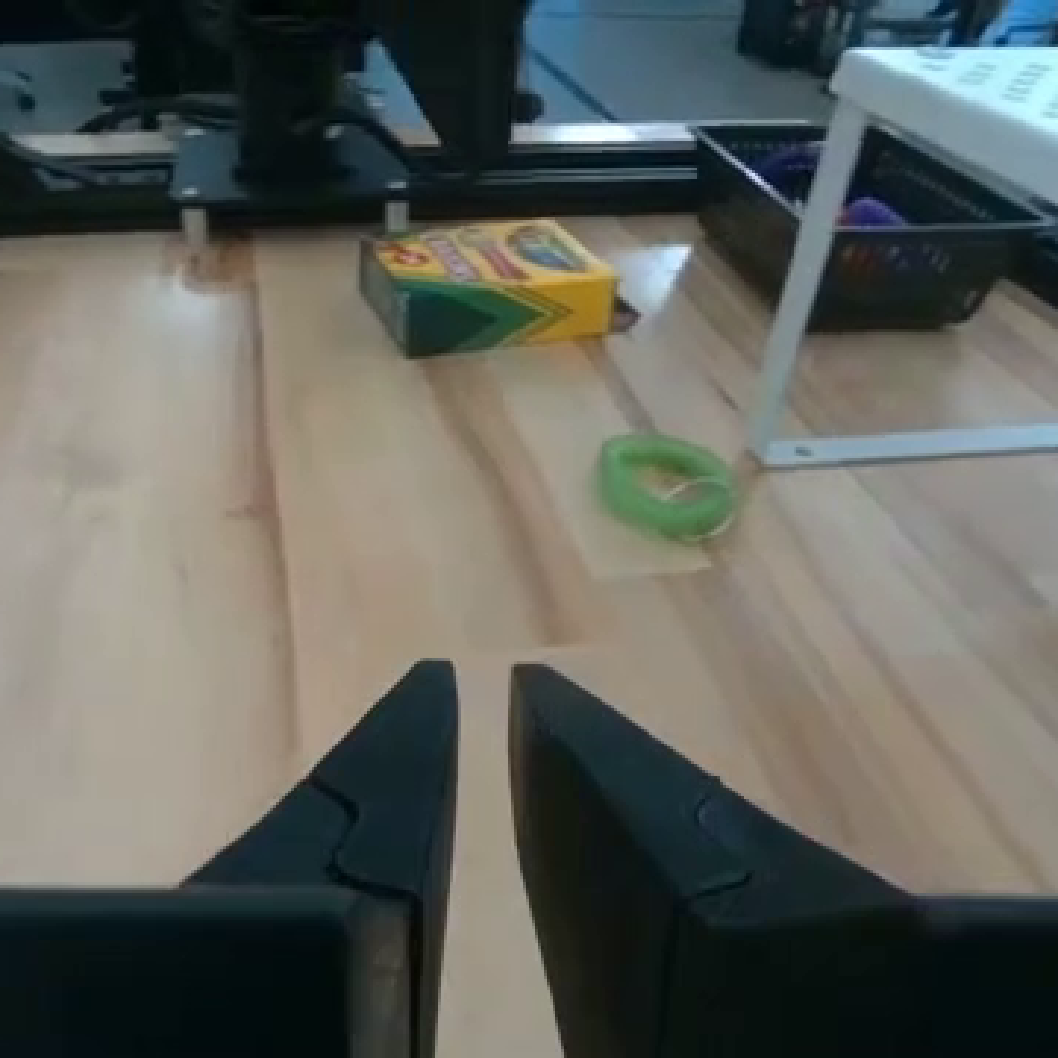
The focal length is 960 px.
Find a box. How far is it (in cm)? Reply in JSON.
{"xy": [483, 283], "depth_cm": 40.1}
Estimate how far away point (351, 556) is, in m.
0.30
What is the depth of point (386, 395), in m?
0.38
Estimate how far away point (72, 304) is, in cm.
43.8
